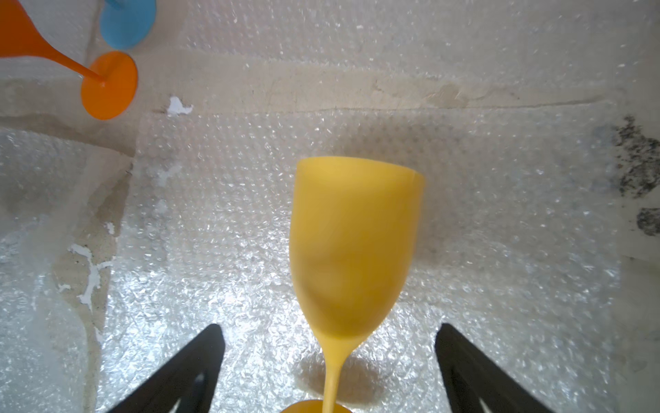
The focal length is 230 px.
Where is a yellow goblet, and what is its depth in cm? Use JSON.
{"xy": [356, 198], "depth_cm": 11.3}
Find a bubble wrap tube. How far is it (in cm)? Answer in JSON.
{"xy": [56, 172], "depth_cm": 26.1}
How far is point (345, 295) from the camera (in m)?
0.121
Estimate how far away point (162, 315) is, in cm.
22.2
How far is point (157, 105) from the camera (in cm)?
24.5
